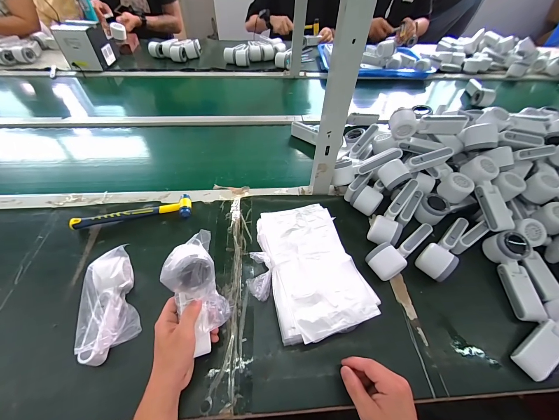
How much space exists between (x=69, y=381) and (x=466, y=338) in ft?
2.111

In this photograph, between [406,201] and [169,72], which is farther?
[169,72]

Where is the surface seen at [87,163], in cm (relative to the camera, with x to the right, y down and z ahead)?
(-52.0, -12.4, 67.6)

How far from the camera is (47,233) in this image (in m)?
0.534

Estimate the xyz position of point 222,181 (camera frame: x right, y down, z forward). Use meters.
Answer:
(-0.149, -0.074, 0.657)

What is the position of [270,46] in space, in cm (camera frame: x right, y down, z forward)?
(-4.3, -72.9, 112.2)

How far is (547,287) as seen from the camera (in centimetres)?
47.5

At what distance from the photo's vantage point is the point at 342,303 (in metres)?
0.408

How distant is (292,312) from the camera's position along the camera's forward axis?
402 mm

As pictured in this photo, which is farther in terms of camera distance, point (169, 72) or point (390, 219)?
point (169, 72)

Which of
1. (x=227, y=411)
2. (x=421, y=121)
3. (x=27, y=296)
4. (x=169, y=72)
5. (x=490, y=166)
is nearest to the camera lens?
(x=227, y=411)

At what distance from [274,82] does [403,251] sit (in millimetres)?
956

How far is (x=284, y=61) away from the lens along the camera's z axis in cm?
106.5

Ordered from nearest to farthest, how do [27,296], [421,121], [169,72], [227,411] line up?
[227,411] < [27,296] < [421,121] < [169,72]

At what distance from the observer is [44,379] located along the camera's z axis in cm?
37.5

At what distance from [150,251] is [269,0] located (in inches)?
58.31

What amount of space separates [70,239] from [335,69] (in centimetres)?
61.9

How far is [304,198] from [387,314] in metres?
0.297

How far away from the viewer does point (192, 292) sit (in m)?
0.375

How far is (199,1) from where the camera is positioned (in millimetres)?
2226

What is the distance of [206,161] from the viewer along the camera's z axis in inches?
27.67

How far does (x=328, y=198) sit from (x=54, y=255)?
60.1 centimetres

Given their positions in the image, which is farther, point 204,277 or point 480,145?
point 480,145
